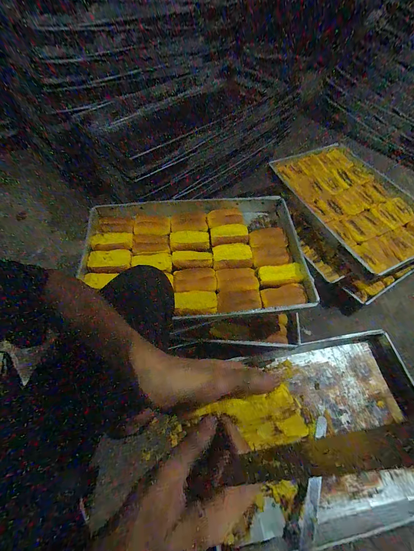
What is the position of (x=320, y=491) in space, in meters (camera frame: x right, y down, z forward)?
(0.270, 0.515, 0.576)

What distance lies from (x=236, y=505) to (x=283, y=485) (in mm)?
123

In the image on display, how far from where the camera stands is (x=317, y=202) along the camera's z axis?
0.924 metres

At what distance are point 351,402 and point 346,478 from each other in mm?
177

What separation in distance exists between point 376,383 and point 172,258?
0.687 m

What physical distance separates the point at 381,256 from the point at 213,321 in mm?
613

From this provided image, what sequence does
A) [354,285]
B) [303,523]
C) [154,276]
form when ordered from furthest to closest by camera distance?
[354,285], [303,523], [154,276]

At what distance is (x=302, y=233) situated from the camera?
87.8cm

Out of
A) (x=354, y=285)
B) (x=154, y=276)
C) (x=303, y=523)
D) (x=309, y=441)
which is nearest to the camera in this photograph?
(x=154, y=276)

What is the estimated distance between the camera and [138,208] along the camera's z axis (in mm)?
718

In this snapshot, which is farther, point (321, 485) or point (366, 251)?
point (366, 251)

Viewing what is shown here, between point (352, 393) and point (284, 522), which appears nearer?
point (284, 522)

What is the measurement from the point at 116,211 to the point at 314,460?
863 millimetres

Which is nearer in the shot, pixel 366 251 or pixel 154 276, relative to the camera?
pixel 154 276

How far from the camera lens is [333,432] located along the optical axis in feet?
2.128

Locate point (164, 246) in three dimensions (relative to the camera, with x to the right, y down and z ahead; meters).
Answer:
(-0.125, -0.085, 0.706)

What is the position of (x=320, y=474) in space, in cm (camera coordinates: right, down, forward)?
(28.3, 49.8, 60.3)

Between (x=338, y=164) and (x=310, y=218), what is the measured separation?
38.6cm

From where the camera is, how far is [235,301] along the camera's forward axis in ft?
2.064

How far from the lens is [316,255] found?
841mm

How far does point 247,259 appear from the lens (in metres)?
0.690

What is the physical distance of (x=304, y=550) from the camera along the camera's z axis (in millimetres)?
507

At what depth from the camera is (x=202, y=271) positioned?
26.39 inches
